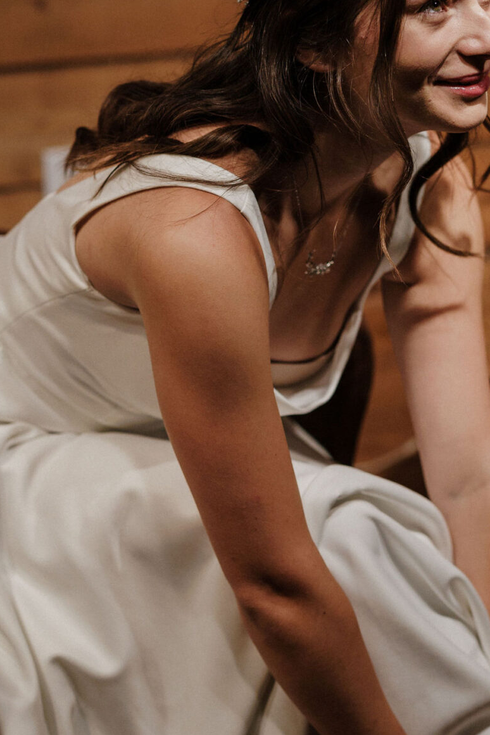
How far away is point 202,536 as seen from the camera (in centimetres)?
121

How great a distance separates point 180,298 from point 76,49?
135 centimetres

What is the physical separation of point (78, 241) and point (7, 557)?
0.97ft

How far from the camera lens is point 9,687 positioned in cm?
122

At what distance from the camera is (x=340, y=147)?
125 centimetres

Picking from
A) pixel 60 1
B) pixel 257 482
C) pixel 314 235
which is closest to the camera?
pixel 257 482

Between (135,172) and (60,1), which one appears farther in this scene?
(60,1)

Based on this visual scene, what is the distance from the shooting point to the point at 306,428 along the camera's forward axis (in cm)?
161

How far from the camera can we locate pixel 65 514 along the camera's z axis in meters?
1.27

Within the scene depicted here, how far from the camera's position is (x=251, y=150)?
4.01 feet

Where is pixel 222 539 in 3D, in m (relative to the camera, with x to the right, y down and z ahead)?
(-0.02, 0.14, 1.14)

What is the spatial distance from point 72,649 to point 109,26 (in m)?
1.39

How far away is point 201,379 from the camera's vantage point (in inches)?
44.1

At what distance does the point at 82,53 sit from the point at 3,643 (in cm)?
135

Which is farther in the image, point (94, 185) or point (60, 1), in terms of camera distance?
point (60, 1)

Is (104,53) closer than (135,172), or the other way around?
(135,172)

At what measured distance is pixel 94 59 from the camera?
239 cm

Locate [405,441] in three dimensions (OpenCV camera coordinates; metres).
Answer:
(0.30, 0.14, 2.64)

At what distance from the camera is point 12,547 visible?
4.26 feet

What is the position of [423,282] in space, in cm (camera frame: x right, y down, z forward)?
(18, -9, 147)

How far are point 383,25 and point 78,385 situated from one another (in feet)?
1.53

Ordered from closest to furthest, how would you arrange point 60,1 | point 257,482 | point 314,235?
point 257,482 → point 314,235 → point 60,1

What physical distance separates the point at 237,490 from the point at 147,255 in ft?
0.66
